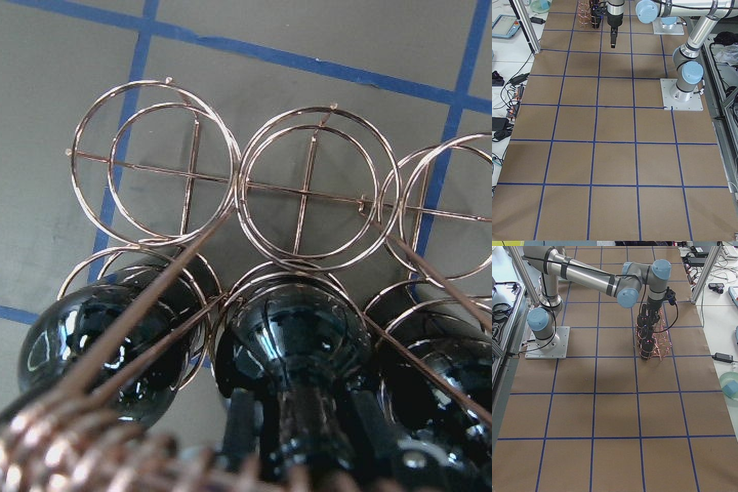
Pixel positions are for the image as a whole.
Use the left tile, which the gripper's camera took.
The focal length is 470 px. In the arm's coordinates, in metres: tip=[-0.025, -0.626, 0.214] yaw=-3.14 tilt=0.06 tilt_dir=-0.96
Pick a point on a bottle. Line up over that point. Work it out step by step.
Bottle: pixel (77, 330)
Spot straight below the gripper: (292, 309)
Offset right in the image ~ -0.095 m
Offset up in the image ~ 0.022 m (measured parallel to the ground, though from here the point appears below the landing spot)
Image right, in the arm's axes = (cos(yaw), sin(yaw)) = (cos(-3.14), sin(-3.14)) = (-1.000, -0.002)
Image up, in the arm's axes = (-sin(yaw), cos(yaw)) = (0.002, -1.000)
Move = offset right * image right + offset up * image up = -0.095 * (-1.000, -0.002) + 0.022 * (0.002, -1.000) = (0.095, -0.022) m
New position = tip + move = (-0.025, -0.626) + (0.095, -0.022) = (0.070, -0.648) m
Length of the move = sqrt(0.095**2 + (-0.022)**2) = 0.098 m
Lined up before moving (within 0.02 m)? 0.098 >= 0.02, so no
